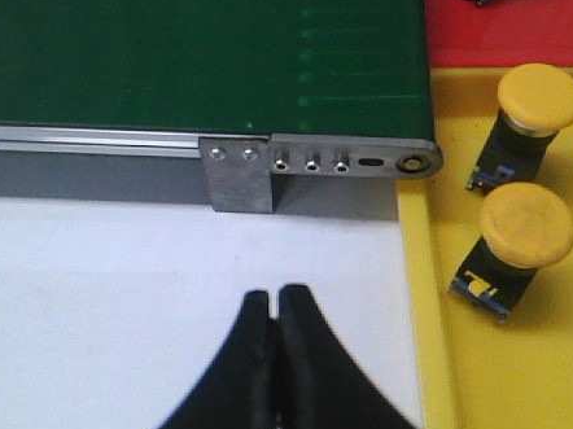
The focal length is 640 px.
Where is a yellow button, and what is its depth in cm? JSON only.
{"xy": [528, 224], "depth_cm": 26.1}
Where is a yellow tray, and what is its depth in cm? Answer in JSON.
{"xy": [568, 395], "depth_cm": 29.5}
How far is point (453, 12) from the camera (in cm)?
42.8
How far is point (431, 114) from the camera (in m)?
0.306
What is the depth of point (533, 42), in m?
0.410
